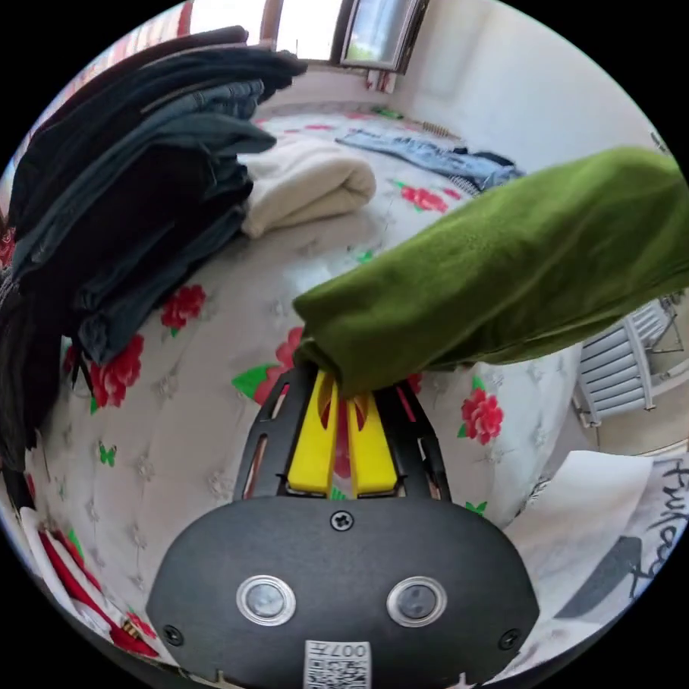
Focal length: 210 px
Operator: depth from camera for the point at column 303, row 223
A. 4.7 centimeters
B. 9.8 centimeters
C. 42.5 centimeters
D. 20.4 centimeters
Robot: C
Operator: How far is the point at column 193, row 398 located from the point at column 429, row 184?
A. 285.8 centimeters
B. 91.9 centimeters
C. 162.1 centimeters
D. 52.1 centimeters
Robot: B
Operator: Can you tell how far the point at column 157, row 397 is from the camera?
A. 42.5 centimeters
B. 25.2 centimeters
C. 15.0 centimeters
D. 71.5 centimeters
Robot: B
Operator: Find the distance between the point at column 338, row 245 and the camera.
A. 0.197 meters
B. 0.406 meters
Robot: B
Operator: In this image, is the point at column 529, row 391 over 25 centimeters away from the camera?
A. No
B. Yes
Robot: B
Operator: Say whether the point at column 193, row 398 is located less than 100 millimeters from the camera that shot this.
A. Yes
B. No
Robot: B
